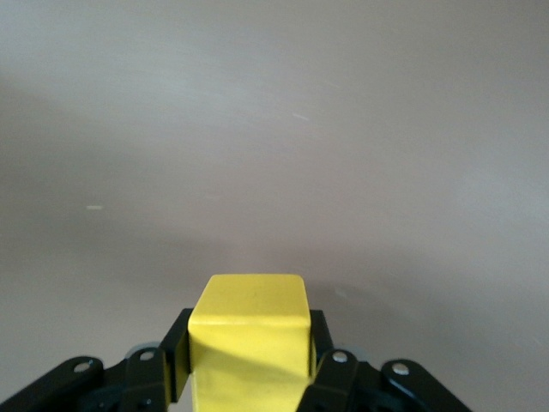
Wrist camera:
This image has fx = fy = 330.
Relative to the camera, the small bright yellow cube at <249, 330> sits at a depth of 12.9 centimetres.
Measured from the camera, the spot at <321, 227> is 26.7 centimetres away.
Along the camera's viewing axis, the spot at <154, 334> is 29.0 centimetres out.
